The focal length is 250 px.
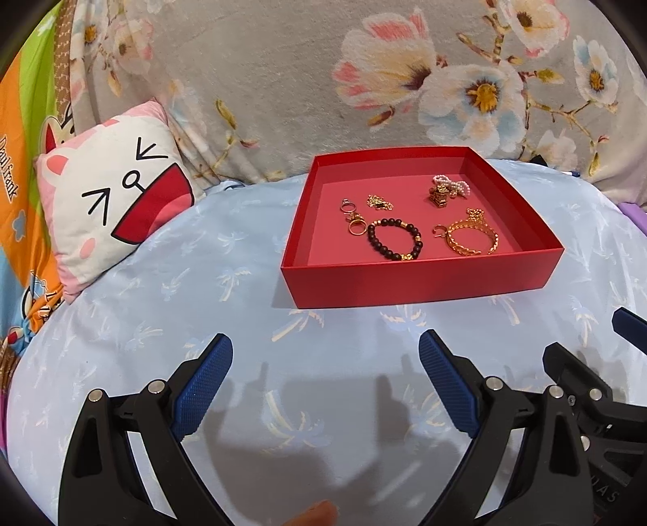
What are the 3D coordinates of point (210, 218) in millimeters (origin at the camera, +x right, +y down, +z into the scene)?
(-187, -73, 375)

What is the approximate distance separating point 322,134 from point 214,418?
1.493 ft

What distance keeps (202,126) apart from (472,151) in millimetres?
507

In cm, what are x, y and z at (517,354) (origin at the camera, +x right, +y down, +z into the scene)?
(14.1, 6.7, 13.1)

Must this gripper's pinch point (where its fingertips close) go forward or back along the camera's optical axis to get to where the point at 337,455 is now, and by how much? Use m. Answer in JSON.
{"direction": "back", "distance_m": 0.022}

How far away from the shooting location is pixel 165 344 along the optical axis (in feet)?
0.623

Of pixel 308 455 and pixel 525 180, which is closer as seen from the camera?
pixel 308 455

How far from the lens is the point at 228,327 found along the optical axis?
0.660 ft

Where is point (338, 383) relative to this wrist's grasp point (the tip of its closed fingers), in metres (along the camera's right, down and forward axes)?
(0.010, 0.044, 0.018)

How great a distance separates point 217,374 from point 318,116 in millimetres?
435

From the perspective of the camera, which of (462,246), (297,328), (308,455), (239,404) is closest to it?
(308,455)

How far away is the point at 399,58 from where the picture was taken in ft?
0.939

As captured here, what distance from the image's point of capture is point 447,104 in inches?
12.93

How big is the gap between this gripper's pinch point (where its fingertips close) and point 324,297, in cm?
6.4

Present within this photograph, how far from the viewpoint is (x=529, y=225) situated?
18.7cm

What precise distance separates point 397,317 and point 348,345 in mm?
45

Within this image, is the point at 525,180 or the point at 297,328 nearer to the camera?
the point at 297,328

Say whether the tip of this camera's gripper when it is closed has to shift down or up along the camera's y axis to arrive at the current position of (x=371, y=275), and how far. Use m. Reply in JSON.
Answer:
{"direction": "up", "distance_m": 0.026}

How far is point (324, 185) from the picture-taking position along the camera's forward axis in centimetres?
37.2

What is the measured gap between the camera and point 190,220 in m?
0.384

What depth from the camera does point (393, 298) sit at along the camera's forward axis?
0.188m

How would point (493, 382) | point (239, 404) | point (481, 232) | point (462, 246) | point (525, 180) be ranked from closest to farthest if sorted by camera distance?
point (493, 382), point (239, 404), point (462, 246), point (481, 232), point (525, 180)

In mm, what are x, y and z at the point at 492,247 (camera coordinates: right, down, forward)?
(172, -16, 211)

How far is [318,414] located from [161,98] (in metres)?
0.670

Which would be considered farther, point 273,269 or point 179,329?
point 273,269

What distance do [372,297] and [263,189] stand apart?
31.2 centimetres

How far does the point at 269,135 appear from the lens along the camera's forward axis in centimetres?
42.8
